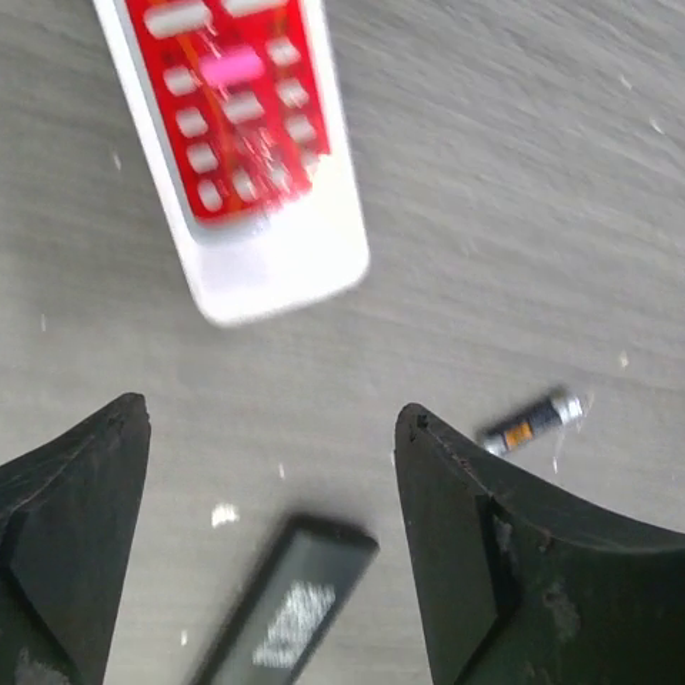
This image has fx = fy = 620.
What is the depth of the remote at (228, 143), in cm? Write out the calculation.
Actual span: about 5.3 cm
Endpoints: (150, 167), (342, 110)
Span in the image = sqrt((342 - 150)^2 + (167 - 110)^2) = 200 px
Distance from the camera = focal length * actual span / span in the image = 620 * 5.3 / 200 = 16.4 cm
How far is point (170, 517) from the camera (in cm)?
22.4
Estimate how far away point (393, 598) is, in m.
0.272
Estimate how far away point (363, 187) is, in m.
0.191
